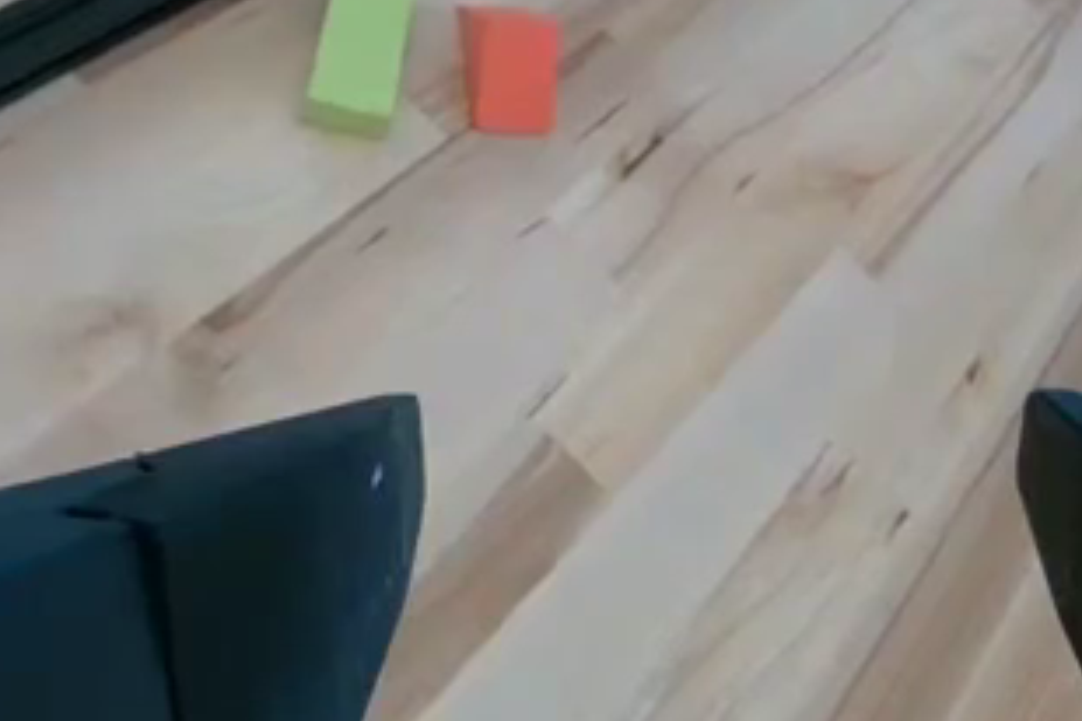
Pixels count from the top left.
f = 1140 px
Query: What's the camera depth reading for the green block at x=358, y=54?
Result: 401 mm.
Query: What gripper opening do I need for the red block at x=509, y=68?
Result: 37 mm.
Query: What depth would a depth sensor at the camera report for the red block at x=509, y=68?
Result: 424 mm.
